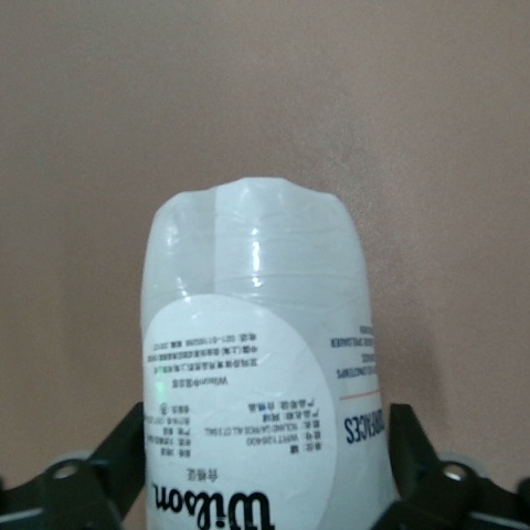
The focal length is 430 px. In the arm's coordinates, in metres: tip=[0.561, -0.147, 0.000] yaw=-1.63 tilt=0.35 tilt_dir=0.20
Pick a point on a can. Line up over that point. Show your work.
Can: at (262, 364)
Going straight down, the gripper lands at: (273, 431)
Gap right in the picture ~ 0.009 m, ignoring height (the point only appears left of the landing spot because of the viewpoint)
Gap up in the picture ~ 0.023 m
Picture right, in the arm's axes = (cos(yaw), sin(yaw)) = (cos(-1.63), sin(-1.63)) = (-0.059, -0.998)
Picture up, in the arm's axes = (-sin(yaw), cos(yaw)) = (0.998, -0.059)
Move = gap right * picture right + gap up * picture up = 0.009 * (-0.059, -0.998) + 0.023 * (0.998, -0.059) = (0.022, -0.010) m
Target = tip + move = (0.561, -0.147) + (0.022, -0.010) = (0.583, -0.157) m
Distance to move = sqrt(0.022**2 + (-0.010)**2) = 0.024 m
Lined up already (within 0.02 m)? 0.024 >= 0.02, so no
